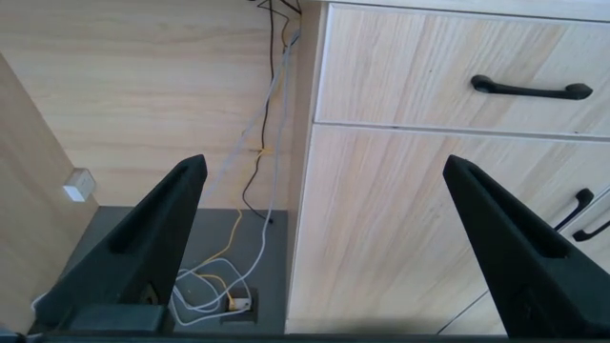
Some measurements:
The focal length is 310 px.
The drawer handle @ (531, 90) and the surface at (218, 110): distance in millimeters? about 757 mm
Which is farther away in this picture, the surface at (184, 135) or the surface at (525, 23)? the surface at (184, 135)
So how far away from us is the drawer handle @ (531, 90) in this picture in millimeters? about 326 mm
